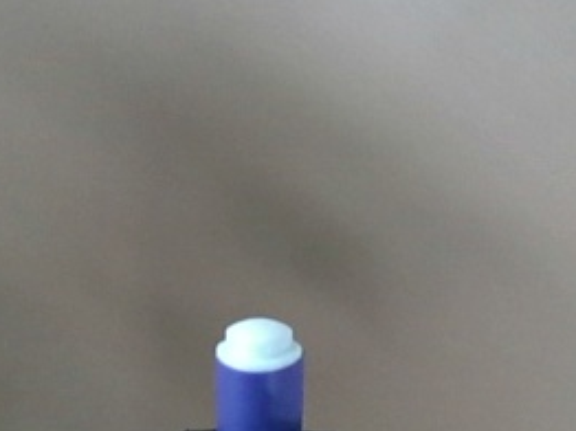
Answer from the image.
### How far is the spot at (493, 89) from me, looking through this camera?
Approximately 32.7 cm.

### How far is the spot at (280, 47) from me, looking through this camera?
Approximately 32.8 cm.

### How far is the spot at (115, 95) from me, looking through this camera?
Approximately 33.8 cm.

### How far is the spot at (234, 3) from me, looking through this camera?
Approximately 32.5 cm.

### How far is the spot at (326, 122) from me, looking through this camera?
Approximately 33.6 cm.

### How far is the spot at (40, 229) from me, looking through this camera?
Approximately 35.6 cm.

